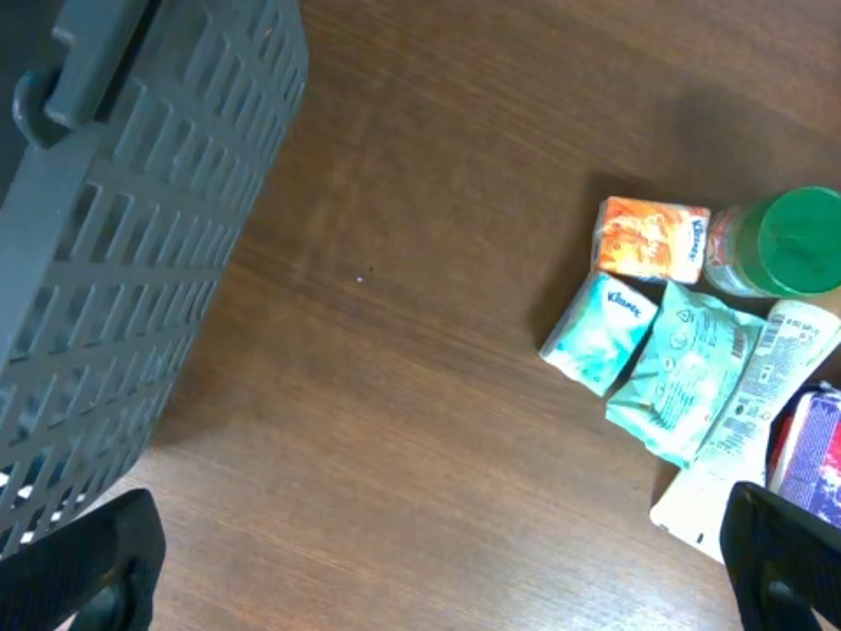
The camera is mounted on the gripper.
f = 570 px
**Question:** gripper pushed 60 centimeters where it points... still short of the crinkled packet @ [664, 405]? Return a boolean.
**Answer:** false

**Question:** How much more must the gripper move forward for its fingers to be level with the grey basket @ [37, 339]?
**Answer:** 9.9 centimeters

**Question:** If I wanted my jaws lined up with the crinkled packet @ [664, 405], how far would I slide sideways?
**Answer:** 14.7 centimeters to the right

**Question:** Need the left-right offset of the grey basket wrt the fingertips.
**Answer:** 14.0 centimeters to the left

